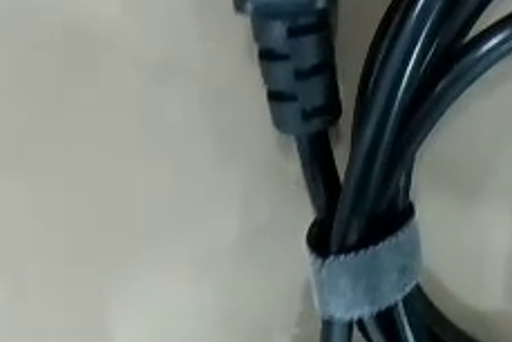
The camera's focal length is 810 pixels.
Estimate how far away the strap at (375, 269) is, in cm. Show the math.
Physical size ~ 2.0 cm
Edge pixels: (316, 296), (419, 251)
Size in the image = sqrt((419 - 316)**2 + (296 - 251)**2) = 112 px
Distance = focal length * physical size / size in the image = 810 * 2.0 / 112 = 14.5 cm
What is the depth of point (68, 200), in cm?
15.0
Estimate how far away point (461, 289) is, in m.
0.17
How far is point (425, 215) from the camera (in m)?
0.16
